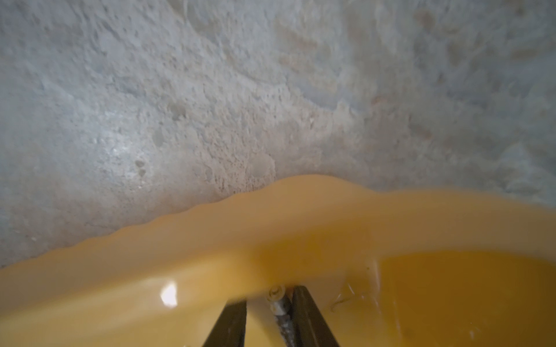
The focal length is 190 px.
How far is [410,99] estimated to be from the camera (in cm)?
8.4

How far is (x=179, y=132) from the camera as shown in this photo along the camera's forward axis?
0.082m

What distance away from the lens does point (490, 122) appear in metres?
0.087

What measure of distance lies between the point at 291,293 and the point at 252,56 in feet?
0.321

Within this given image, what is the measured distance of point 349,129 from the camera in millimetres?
86

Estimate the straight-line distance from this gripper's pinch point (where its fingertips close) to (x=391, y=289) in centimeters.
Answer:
6.5

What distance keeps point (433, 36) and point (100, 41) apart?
13.0cm

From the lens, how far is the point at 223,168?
8.7 cm

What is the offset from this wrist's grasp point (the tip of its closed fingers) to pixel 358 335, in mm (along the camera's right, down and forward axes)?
(49, 28, 12)

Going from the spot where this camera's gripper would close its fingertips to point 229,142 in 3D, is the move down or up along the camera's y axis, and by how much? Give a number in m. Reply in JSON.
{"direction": "up", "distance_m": 0.067}

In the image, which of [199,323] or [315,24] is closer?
[315,24]

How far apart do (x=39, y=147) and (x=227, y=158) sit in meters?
0.077

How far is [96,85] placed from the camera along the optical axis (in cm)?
7.7

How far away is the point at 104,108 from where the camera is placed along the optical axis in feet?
0.258

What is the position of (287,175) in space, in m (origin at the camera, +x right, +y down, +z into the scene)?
(0.008, -0.003, 0.089)

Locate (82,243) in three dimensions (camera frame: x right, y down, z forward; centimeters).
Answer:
(-8.7, 2.6, 9.1)

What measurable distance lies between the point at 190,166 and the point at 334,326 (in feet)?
0.354

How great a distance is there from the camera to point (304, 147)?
0.285 ft

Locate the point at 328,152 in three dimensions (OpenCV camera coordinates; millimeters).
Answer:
(27, -13, 88)

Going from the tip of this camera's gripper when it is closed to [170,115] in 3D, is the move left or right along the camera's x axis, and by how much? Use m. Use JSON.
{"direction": "left", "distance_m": 0.042}

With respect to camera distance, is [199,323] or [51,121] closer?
[51,121]

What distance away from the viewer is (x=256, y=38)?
0.076 meters

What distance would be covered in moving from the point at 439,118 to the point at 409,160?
0.020 metres

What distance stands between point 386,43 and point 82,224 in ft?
0.492
